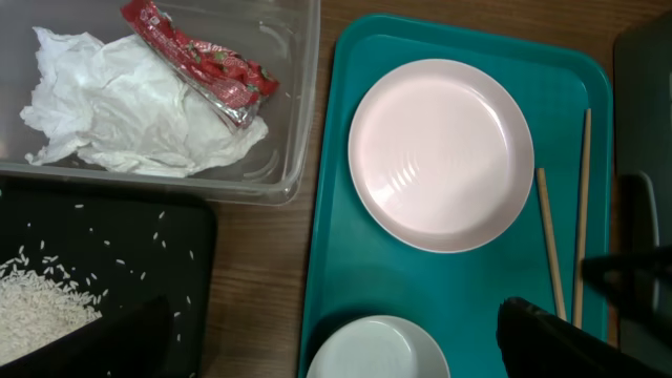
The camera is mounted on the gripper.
To bring the tool in line with the red wrapper located at 229,79, nudge it left.
Relative to where the gripper currently aims, the white tissue located at 118,113 lies 179 mm left and 6 mm up.
Measured at the fingertips, my distance to the teal tray located at 374,276 is 237 mm.
The gripper's remaining advance to be level with the white tissue located at 118,113 is 206 mm.
In the pointing direction, the distance still to close between the jaws and the red wrapper located at 229,79 is 227 mm.
